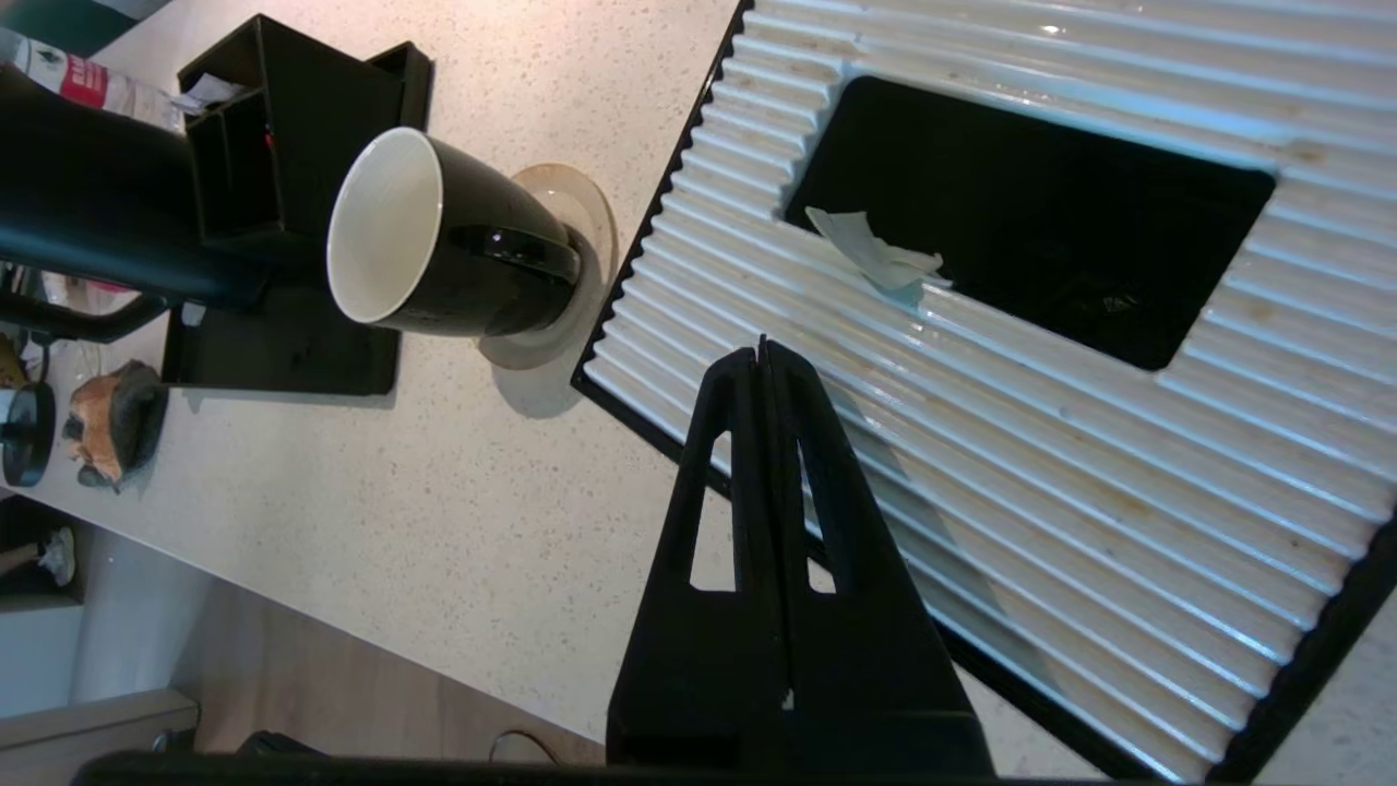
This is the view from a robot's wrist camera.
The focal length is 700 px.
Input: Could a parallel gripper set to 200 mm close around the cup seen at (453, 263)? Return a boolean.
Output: True
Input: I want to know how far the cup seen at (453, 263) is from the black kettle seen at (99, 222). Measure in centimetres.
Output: 38
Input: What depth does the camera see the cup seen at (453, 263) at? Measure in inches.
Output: 12
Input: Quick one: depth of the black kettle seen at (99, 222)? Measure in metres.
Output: 0.49
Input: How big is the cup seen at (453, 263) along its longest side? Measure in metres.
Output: 0.12
